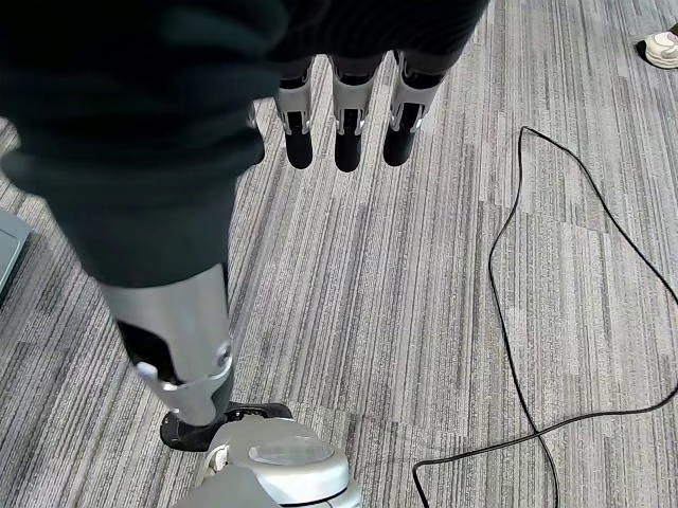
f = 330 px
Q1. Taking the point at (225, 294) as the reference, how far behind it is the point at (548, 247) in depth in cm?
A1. 64.3

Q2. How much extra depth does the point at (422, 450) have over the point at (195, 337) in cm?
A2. 47.2

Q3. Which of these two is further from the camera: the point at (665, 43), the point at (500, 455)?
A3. point at (665, 43)

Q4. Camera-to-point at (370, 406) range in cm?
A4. 54.6

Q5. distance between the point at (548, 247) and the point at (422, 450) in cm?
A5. 49.9

